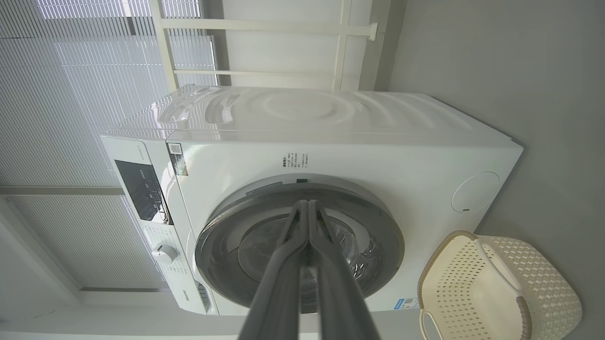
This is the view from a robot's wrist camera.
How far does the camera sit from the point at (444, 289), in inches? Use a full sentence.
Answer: Looking through the camera, the point at (444, 289) is about 21.6in away.
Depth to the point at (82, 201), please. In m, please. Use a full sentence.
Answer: In camera coordinates, the point at (82, 201) has a depth of 1.449m.
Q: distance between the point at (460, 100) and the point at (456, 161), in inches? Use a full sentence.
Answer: Measured point to point, the point at (460, 100) and the point at (456, 161) are 11.4in apart.
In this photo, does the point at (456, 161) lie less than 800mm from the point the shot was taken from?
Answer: Yep
